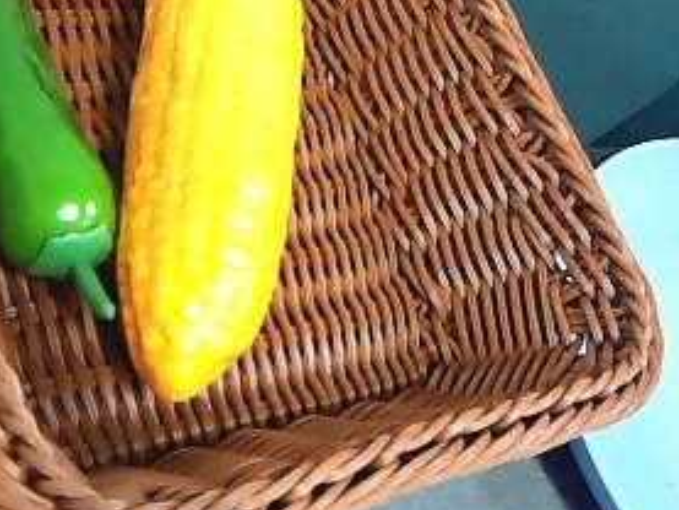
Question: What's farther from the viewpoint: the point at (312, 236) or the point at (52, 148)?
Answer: The point at (312, 236)

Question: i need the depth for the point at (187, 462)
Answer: 27cm

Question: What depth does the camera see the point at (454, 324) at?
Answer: 34cm

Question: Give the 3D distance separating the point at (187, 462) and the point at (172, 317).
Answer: 4cm

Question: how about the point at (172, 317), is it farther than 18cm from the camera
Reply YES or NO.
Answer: YES

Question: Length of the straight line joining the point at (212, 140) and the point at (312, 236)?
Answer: 7cm

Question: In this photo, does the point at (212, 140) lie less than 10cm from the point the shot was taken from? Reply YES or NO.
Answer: NO

